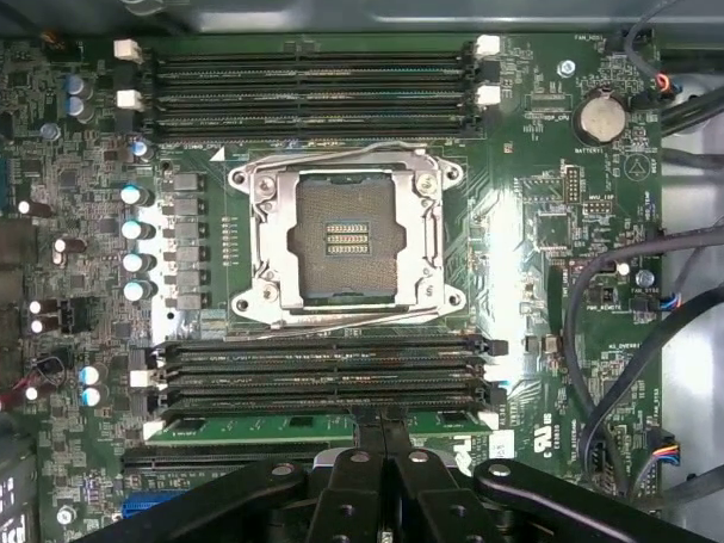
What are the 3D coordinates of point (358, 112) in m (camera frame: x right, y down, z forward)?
(-0.002, -0.069, 0.206)

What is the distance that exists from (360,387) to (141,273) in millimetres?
110

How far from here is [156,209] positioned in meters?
0.207

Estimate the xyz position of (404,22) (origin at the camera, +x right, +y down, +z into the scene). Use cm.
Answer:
(1.9, -10.8, 20.4)

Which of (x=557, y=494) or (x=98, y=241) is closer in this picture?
(x=557, y=494)

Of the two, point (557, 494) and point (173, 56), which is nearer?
point (557, 494)

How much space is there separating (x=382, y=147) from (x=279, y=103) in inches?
1.92

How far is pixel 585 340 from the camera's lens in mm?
214

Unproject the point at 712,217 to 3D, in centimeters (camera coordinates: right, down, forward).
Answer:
(16.6, -2.5, 22.0)

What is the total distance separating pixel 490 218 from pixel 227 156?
0.121 metres

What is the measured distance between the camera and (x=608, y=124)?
20.8 centimetres

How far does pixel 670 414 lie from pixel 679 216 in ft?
0.313

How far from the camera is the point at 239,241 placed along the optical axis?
0.684ft

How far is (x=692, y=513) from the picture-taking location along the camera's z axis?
221mm

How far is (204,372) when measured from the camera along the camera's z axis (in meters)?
0.208

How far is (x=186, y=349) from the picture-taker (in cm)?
20.6

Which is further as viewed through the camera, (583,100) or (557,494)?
(583,100)

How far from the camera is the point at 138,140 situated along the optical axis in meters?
0.203

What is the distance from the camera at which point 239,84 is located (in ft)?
0.671

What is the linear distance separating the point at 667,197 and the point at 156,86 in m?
0.236

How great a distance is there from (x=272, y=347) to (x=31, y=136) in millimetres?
142
